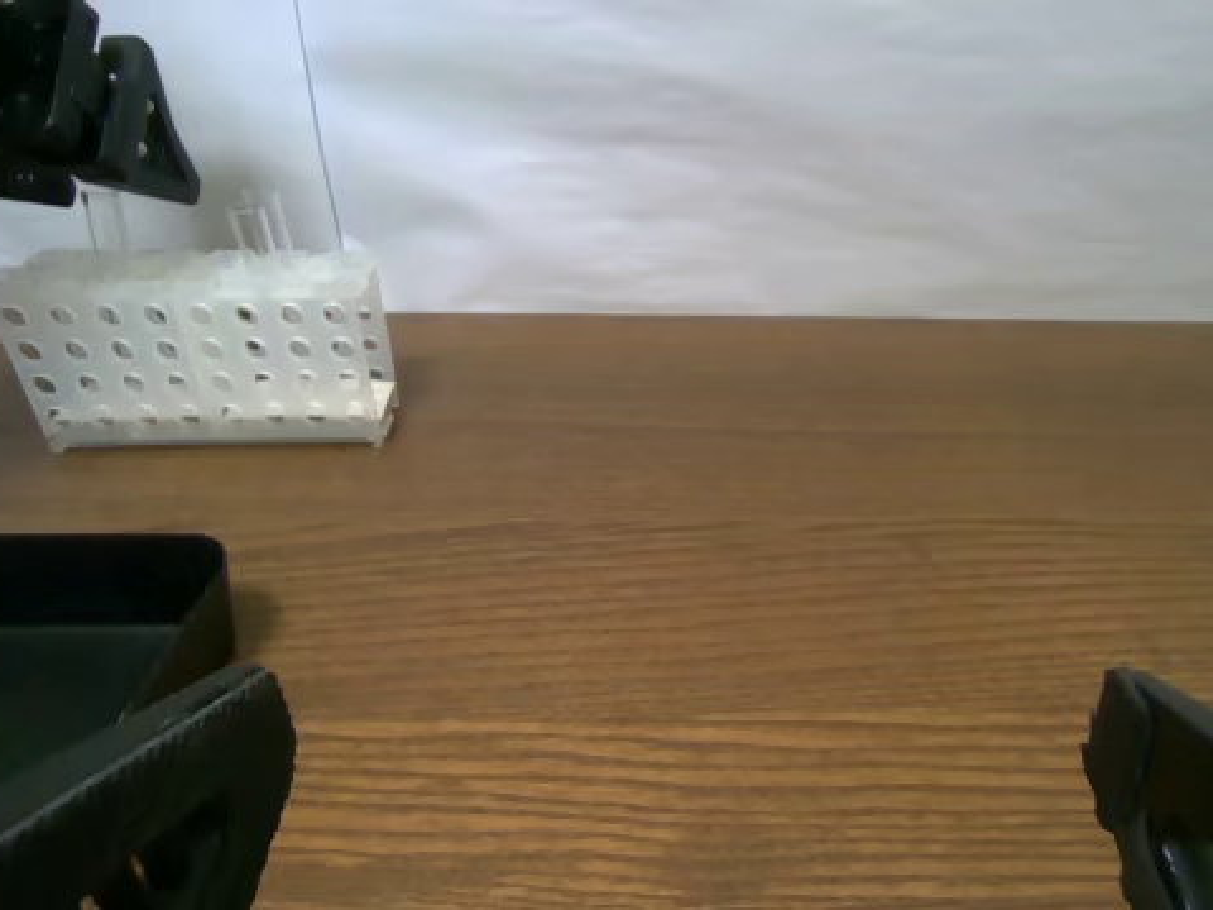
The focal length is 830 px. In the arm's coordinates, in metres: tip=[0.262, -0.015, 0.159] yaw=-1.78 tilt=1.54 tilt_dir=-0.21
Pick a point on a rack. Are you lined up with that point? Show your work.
Rack: pixel (200, 342)
Going straight down, the gripper lands: below the image
Gap right in the image ≈ -0.249 m
Gap up in the image ≈ 0.313 m
Image right, in the arm's axes = (cos(yaw), sin(yaw)) = (cos(-1.78), sin(-1.78)) = (-0.208, -0.978)
Image up, in the arm's axes = (-sin(yaw), cos(yaw)) = (0.978, -0.208)
Move = gap right × image right + gap up × image up = -0.249 × (-0.208, -0.978) + 0.313 × (0.978, -0.208) = (0.358, 0.178) m
Target = tip + move = (0.262, -0.015) + (0.358, 0.178) = (0.620, 0.163) m
Length of the move = √(0.358² + 0.178²) = 0.400 m
Lined up (within 0.02 m)? 0.400 ≥ 0.02, so no
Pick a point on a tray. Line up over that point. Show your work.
Tray: pixel (34, 661)
Going straight down, the gripper lands: below the image
Gap right in the image ≈ -0.253 m
Gap up in the image ≈ 0.161 m
Image right, in the arm's axes = (cos(yaw), sin(yaw)) = (cos(-1.78), sin(-1.78)) = (-0.208, -0.978)
Image up, in the arm's axes = (-sin(yaw), cos(yaw)) = (0.978, -0.208)
Move = gap right × image right + gap up × image up = -0.253 × (-0.208, -0.978) + 0.161 × (0.978, -0.208) = (0.210, 0.214) m
Target = tip + move = (0.262, -0.015) + (0.210, 0.214) = (0.472, 0.199) m
Length of the move = √(0.210² + 0.214²) = 0.300 m
Lined up already (within 0.02 m)? 0.300 ≥ 0.02, so no
